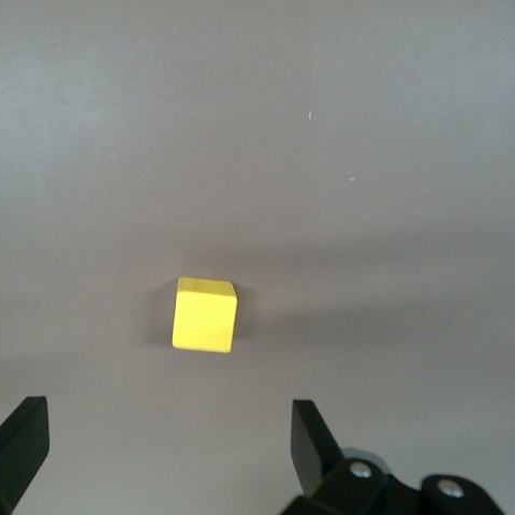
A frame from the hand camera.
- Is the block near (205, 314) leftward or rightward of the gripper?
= right
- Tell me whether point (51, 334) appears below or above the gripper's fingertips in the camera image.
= above
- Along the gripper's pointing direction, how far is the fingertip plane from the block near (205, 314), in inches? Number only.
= 7.0
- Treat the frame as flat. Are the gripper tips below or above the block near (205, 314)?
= below
